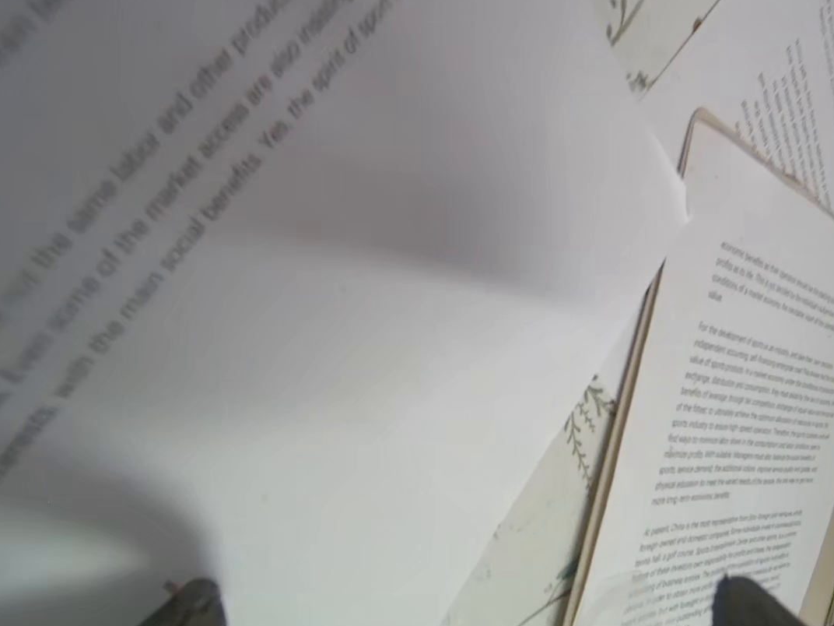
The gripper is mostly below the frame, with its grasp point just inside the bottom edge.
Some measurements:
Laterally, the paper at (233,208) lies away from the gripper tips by 0.042 metres to the left.
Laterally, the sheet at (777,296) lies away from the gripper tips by 0.128 metres to the right.
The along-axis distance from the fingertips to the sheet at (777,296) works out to 0.134 metres.
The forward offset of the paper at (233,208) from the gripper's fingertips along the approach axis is 0.029 metres.
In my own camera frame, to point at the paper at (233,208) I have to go up.
